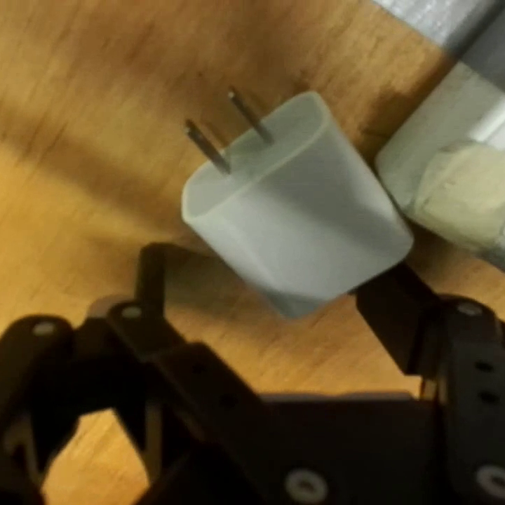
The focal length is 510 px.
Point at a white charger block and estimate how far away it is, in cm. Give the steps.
Position in the image: (299, 219)
Edge pixels: (238, 138), (344, 293)
Span in pixels = √((344 − 238)² + (293 − 138)²) = 188 px
True span ≈ 4.9 cm
Depth = focal length × true span ÷ span in pixels = 510 × 4.9 ÷ 188 = 13.3 cm
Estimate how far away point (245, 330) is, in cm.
17.9
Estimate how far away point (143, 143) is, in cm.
13.9
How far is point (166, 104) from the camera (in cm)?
13.2
